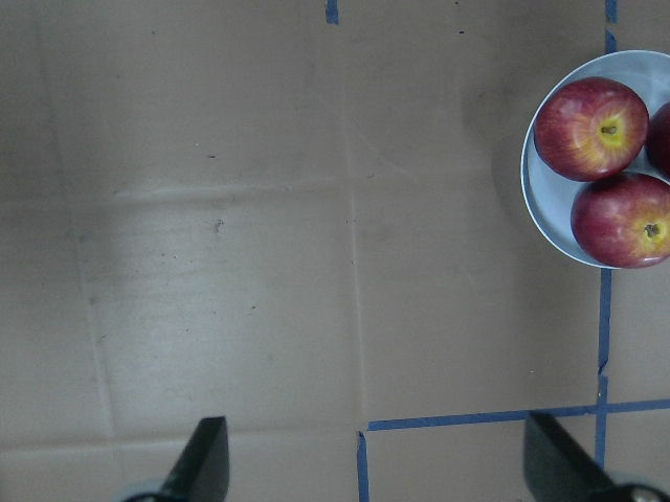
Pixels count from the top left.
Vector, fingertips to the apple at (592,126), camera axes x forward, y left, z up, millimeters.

194, -175, 150

